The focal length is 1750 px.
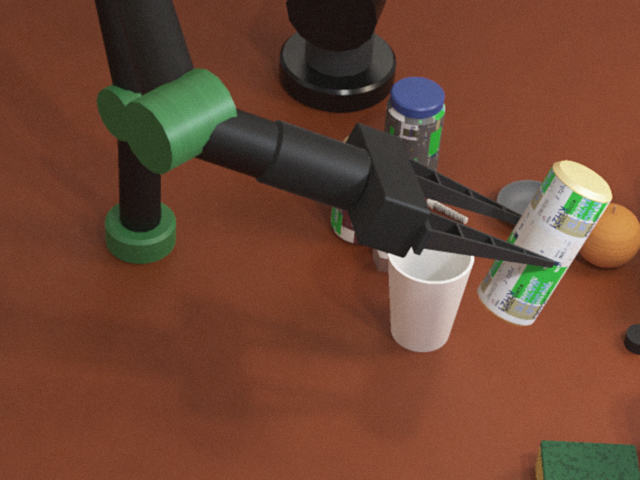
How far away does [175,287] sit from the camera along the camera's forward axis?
73.53 inches

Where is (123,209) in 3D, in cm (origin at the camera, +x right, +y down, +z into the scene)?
(-20.9, -3.2, 186.3)

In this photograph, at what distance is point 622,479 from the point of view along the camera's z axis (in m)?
1.659

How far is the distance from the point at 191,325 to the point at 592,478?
1.473ft

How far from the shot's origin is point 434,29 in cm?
223.6

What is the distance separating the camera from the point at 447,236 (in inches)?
52.00

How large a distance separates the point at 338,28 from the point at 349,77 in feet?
0.287

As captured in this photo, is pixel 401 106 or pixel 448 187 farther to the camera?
pixel 401 106

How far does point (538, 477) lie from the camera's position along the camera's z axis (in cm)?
169.0

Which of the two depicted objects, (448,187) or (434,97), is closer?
(448,187)

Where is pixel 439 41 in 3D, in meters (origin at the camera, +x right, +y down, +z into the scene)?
(0.151, -0.251, 2.217)

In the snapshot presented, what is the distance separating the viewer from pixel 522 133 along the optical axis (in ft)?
6.865

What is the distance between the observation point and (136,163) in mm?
1809

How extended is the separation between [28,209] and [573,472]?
0.680m

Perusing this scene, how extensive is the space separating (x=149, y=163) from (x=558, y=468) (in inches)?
22.98

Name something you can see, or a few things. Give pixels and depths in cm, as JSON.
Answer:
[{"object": "cup", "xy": [426, 301], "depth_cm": 175.5}, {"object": "bolt", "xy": [447, 211], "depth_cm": 197.0}]

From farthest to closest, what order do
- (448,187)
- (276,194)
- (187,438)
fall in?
(276,194) > (187,438) > (448,187)

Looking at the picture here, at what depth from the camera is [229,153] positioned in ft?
4.223
